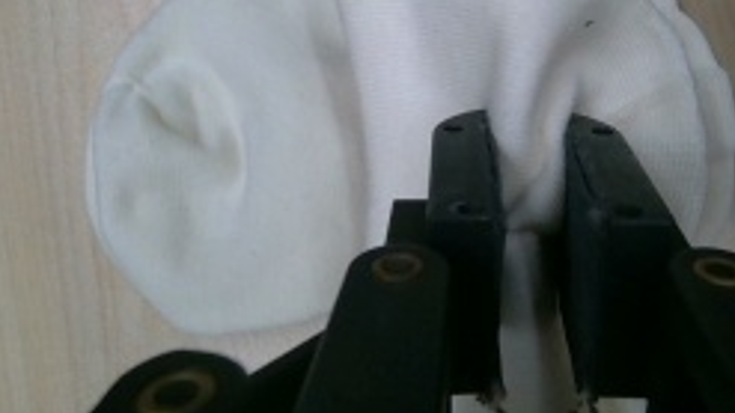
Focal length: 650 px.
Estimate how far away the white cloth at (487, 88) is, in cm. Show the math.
Real size ≈ 14.8 cm
Endpoints: (90, 165), (707, 46)
Apparent size = √((707 − 90)² + (165 − 46)²) = 628 px
Depth = focal length × real size ÷ apparent size = 650 × 14.8 ÷ 628 = 15.3 cm
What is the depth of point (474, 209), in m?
0.077
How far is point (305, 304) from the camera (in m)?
0.154
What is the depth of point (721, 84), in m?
0.140
